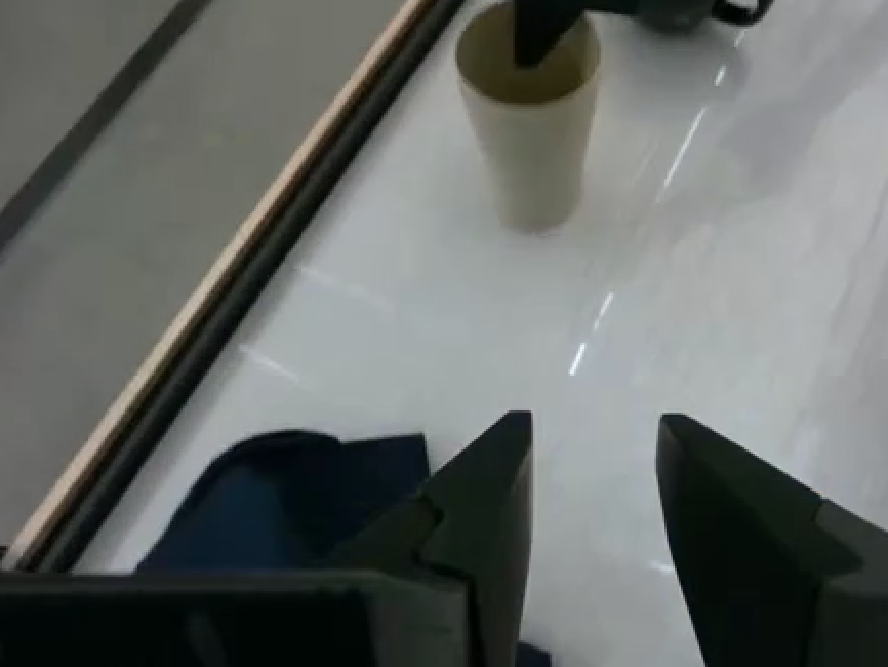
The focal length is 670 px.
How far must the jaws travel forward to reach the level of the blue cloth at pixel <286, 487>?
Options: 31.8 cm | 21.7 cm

21.7 cm

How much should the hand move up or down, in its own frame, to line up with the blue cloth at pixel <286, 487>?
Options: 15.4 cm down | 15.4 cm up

15.4 cm down

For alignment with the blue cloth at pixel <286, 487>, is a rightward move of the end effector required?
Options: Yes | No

No

